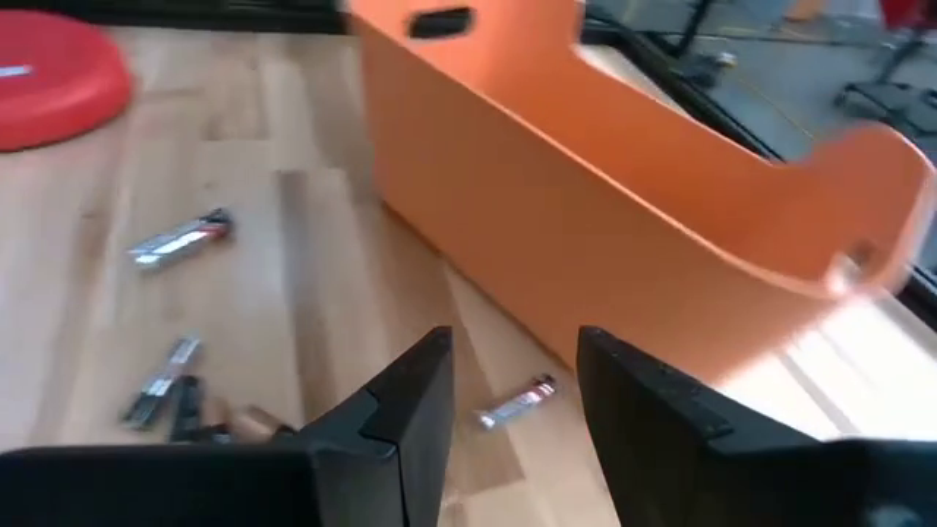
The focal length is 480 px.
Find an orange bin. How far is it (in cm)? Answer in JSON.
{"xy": [615, 161], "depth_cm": 34.8}
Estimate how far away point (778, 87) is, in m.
2.98
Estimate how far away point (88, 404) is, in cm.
19.2
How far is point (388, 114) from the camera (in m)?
0.24
